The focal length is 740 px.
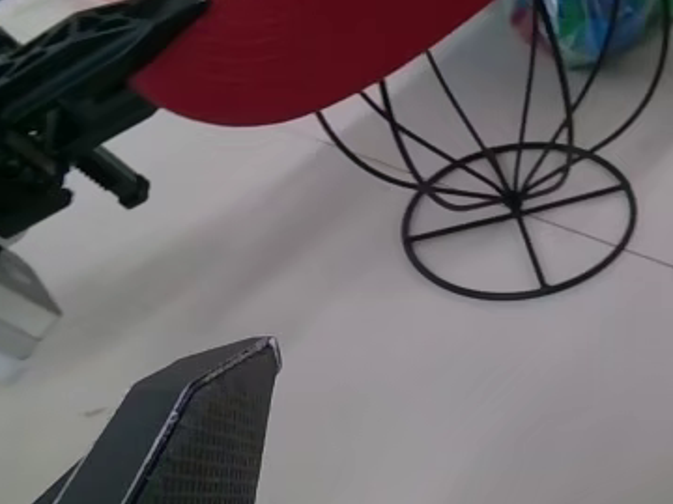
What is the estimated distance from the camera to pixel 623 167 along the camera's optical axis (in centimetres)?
40.5

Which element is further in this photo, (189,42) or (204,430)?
(189,42)

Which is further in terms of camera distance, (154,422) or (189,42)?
(189,42)

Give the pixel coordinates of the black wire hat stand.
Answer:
(520,137)

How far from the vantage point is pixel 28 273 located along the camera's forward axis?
0.251 metres

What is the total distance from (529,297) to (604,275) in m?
0.039

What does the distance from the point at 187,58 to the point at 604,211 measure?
0.232 m

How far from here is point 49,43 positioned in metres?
0.256

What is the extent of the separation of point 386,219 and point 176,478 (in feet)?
1.193

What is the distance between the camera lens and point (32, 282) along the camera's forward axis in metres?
0.247

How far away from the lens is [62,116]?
0.852 feet

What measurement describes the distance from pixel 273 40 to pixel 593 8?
28.1cm

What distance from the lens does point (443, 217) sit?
41.7 centimetres

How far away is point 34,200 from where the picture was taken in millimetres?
255

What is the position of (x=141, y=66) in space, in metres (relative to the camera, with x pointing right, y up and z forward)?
(-0.063, 0.061, 0.258)

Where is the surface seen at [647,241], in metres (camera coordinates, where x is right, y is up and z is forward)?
(0.156, 0.006, 0.359)

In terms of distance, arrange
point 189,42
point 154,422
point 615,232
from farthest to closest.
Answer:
point 615,232 > point 189,42 > point 154,422

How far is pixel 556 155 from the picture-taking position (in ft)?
1.406
